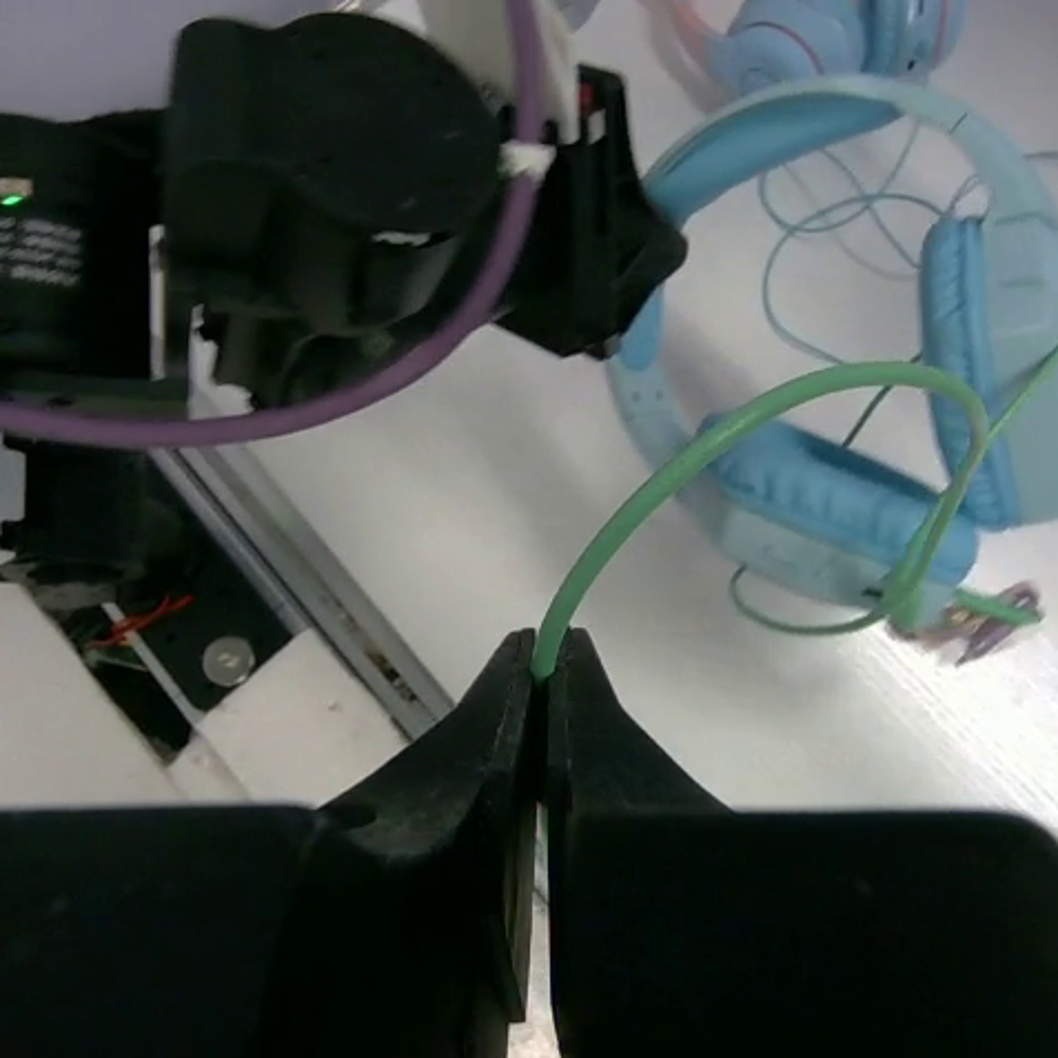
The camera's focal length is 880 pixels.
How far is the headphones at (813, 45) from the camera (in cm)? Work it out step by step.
Physical size ≈ 16.5 cm
Edge pixels: (684, 45), (954, 45)
Apparent size = 954 - 684 = 270 px
Depth = focal length * physical size / apparent size = 880 * 16.5 / 270 = 53.8 cm
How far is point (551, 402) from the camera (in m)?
0.54
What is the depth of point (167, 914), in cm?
3.1
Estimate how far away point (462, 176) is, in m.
0.20
